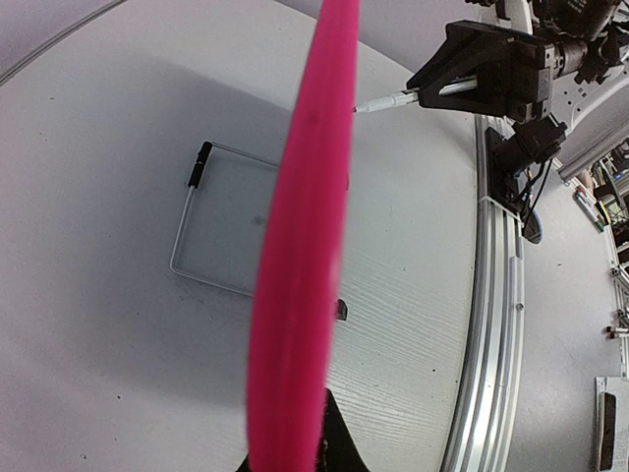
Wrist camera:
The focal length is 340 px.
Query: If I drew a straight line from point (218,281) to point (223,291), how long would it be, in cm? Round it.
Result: 1 cm
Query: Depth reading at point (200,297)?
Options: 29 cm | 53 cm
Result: 29 cm
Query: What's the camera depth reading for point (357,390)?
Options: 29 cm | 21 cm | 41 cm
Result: 29 cm
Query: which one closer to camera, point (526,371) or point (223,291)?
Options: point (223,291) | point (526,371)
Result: point (223,291)
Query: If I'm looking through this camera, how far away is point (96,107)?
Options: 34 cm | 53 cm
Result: 34 cm
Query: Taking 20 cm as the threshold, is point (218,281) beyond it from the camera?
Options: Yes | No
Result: Yes
